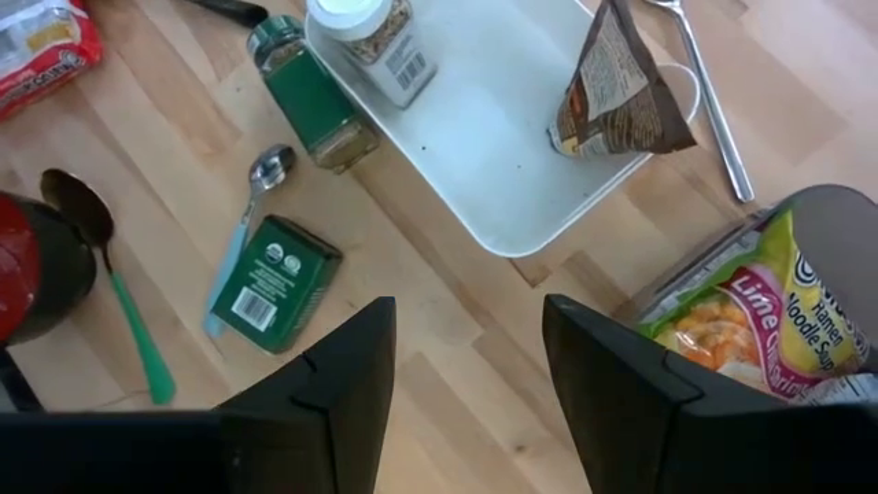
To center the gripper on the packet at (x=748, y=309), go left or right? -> That's right.
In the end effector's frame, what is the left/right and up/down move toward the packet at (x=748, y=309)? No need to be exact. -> Go 14 cm right and 5 cm down.
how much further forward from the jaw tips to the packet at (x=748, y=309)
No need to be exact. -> About 9 cm along the axis.
